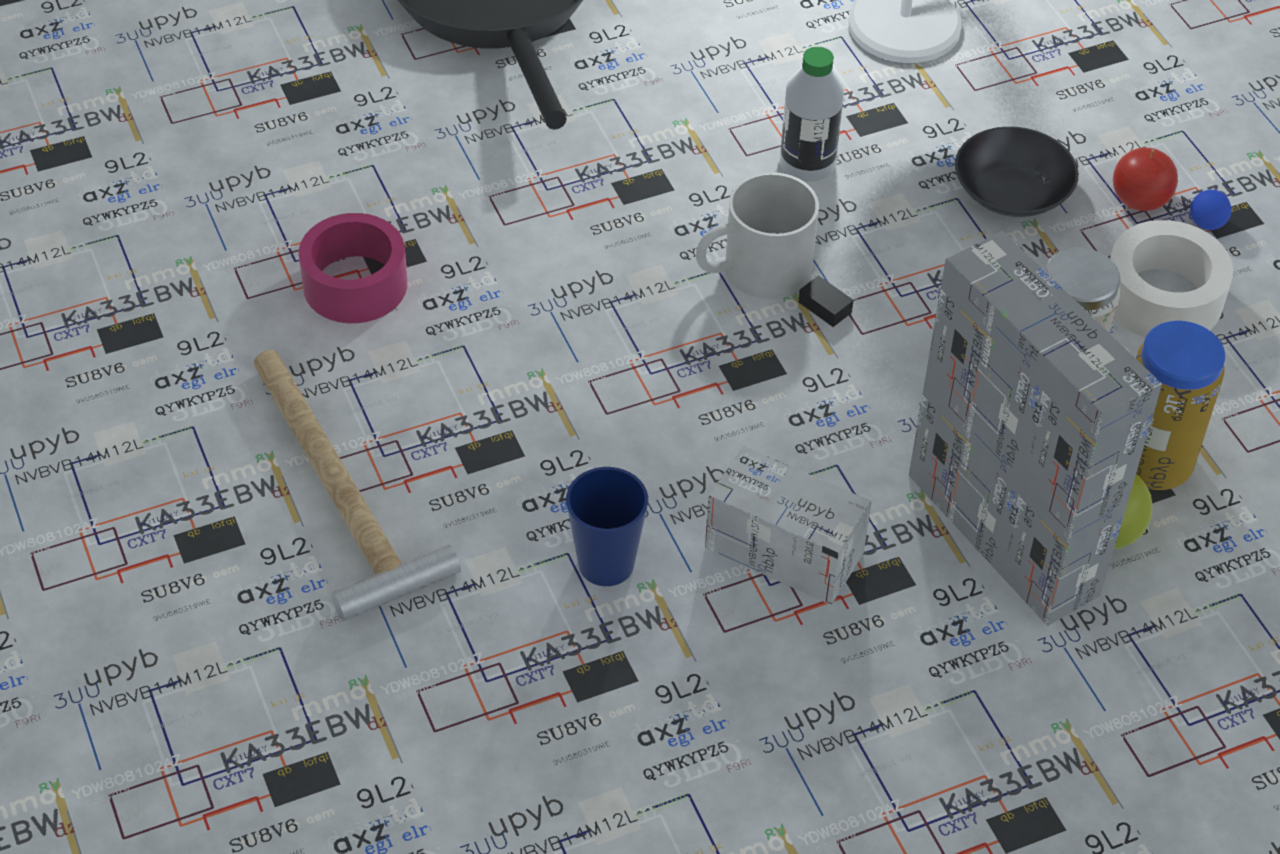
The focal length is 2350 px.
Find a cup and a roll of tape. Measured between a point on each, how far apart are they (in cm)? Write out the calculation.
Cup: pixel (606, 523), depth ≈ 204.7 cm
Roll of tape: pixel (353, 243), depth ≈ 226.9 cm
Offset in the image plane ≈ 36.0 cm
Depth offset = 226.9 − 204.7 = 22.2 cm
Total distance = √(offset in the image plane² + depth offset²) = √(36.0² + 22.2²) = 42.3 cm
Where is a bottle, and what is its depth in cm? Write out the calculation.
Pixel: (812, 118)
Opposite edges: (784, 111), (840, 116)
Apparent size = √((840 − 784)² + (116 − 111)²) = 56 px
Physical size ≈ 5.5 cm
Depth = focal length × physical size ÷ apparent size = 2350 × 5.5 ÷ 56 = 230.8 cm
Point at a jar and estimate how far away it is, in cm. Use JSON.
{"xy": [1180, 399], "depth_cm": 201.2}
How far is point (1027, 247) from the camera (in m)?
2.308
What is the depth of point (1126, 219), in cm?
233.5
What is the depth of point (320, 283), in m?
2.194
